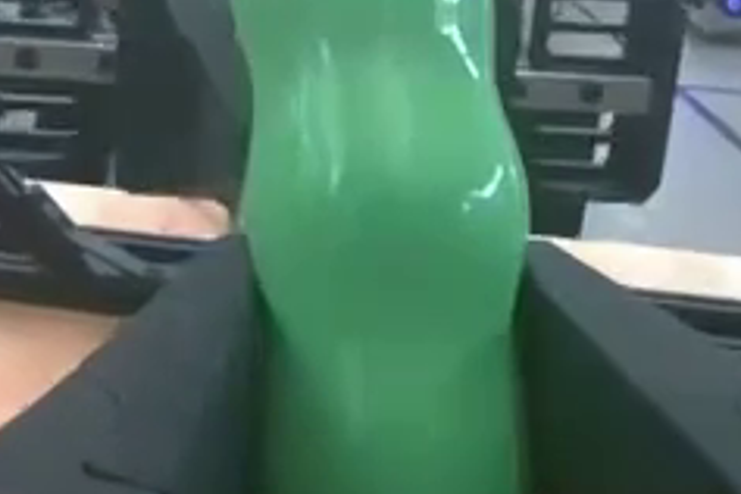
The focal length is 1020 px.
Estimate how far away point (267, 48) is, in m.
0.102
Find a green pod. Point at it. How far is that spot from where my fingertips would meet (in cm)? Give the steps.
Where the fingertips would meet: pixel (372, 307), depth ~ 10.9 cm
Green pod: pixel (386, 192), depth ~ 8.9 cm
Ahead = object depth - fingertip depth = 8.9 - 10.9 = -2.0 cm
Right of the fingertips ~ -0.1 cm
Down from the fingertips ~ -1.4 cm
Total distance = sqrt(ahead**2 + right**2 + down**2) = sqrt((-2.0)**2 + (-0.1)**2 + (-1.4)**2) = 2.4 cm
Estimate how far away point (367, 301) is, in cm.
8.8
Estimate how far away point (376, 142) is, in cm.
9.1
